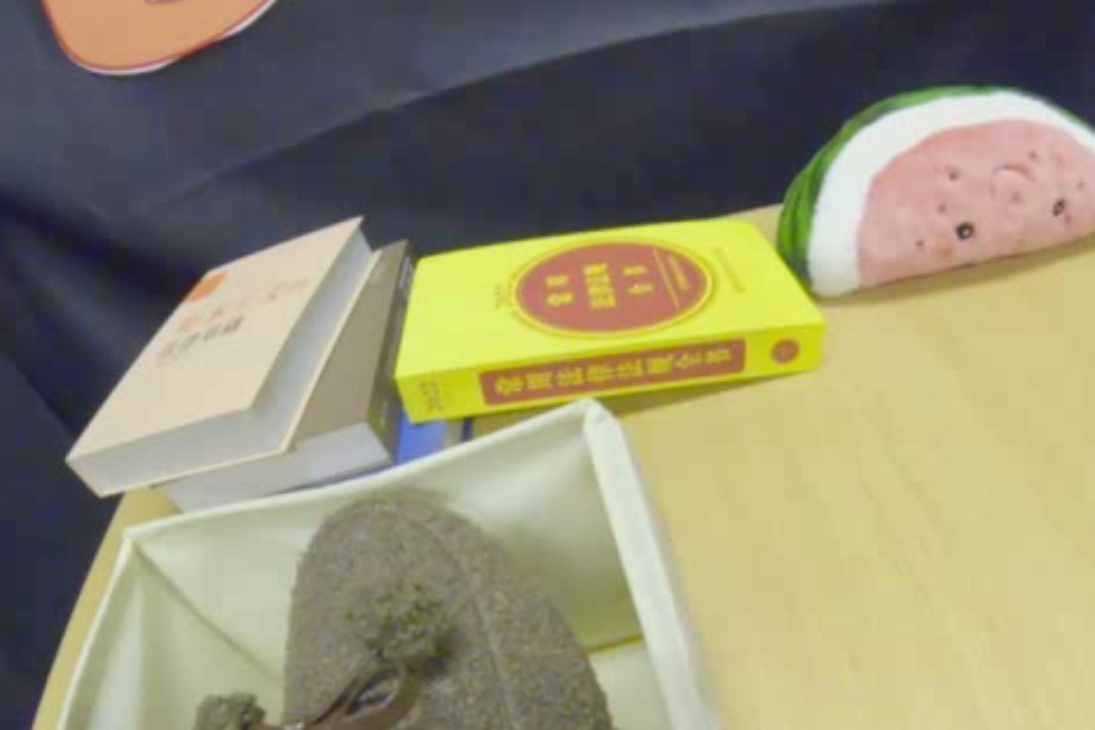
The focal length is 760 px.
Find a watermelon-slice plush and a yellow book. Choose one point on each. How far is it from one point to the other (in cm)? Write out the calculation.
Watermelon-slice plush: at (967, 174), depth ≈ 44.4 cm
Yellow book: at (593, 314), depth ≈ 46.4 cm
Difference across the image ≈ 29.1 cm
Depth difference = 46.4 − 44.4 = 2.0 cm
Straight-line distance = √(difference across the image² + depth difference²) = √(29.1² + 2.0²) = 29.2 cm
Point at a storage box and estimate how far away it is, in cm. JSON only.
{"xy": [562, 501], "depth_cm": 24.2}
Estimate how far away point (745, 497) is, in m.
0.396
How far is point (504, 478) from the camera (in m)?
0.234
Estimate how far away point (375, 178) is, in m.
0.706
